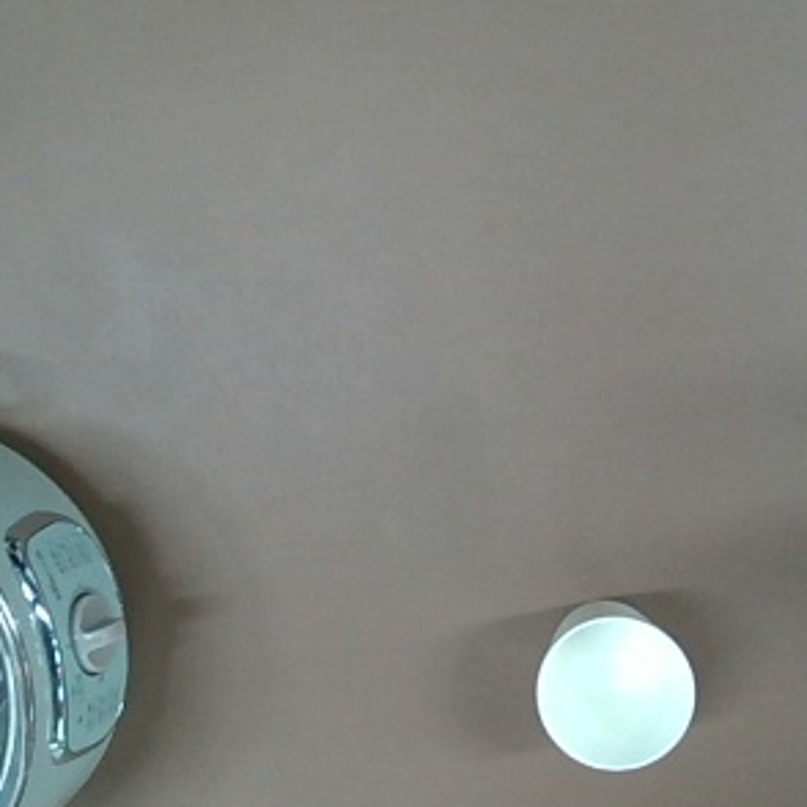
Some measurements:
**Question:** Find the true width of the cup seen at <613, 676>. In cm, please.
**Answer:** 7.7 cm

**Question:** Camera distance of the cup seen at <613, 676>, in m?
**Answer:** 0.516 m

